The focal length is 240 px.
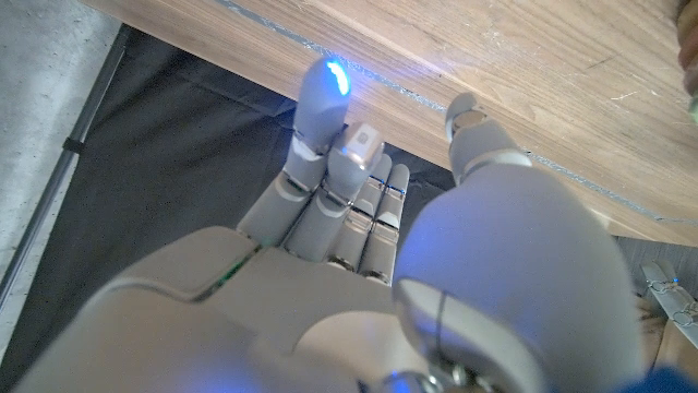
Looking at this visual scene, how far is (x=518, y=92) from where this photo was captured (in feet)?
0.950

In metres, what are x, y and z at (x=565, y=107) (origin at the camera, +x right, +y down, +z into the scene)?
(0.252, -0.107, 0.287)

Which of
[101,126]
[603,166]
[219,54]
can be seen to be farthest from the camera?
[101,126]

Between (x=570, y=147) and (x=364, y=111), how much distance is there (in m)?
0.352

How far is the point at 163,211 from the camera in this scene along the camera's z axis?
1.871 feet

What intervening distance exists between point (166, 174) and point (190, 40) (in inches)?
10.87

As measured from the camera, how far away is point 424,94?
365 mm

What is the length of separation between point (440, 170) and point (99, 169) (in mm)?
841

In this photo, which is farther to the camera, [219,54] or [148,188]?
[148,188]

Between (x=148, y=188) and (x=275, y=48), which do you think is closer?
(x=275, y=48)

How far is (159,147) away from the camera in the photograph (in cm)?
56.3

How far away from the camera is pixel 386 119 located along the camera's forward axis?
510 mm

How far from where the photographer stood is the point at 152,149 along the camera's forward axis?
0.561 metres

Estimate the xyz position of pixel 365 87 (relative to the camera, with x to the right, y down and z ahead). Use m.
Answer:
(0.021, -0.183, 0.410)

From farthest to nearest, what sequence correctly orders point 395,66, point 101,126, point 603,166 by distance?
point 101,126
point 603,166
point 395,66

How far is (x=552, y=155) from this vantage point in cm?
40.7

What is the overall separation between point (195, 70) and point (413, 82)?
52.3 cm

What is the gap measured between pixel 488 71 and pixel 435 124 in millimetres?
177

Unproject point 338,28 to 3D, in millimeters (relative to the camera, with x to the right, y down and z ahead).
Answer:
(-18, -198, 295)

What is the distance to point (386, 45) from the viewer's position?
0.292 meters

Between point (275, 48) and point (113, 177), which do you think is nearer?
point (275, 48)

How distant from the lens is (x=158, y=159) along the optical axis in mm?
564

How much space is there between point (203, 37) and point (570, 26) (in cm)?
53.4
